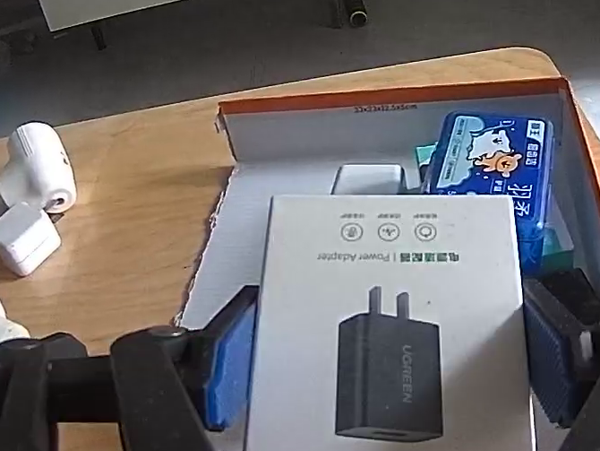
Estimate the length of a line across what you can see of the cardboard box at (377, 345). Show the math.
Physical span ≈ 4.7 cm
Opposite edges: (254, 345), (524, 345)
Apparent span = 524 − 254 = 270 px
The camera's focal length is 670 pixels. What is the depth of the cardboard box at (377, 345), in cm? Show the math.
Depth = focal length × physical span / apparent span = 670 × 4.7 / 270 = 11.7 cm
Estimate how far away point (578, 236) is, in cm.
30.5
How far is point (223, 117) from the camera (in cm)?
41.0
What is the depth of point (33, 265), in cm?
37.1
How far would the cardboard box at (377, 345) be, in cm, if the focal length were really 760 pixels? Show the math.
Depth = focal length × physical span / apparent span = 760 × 4.7 / 270 = 13.2 cm
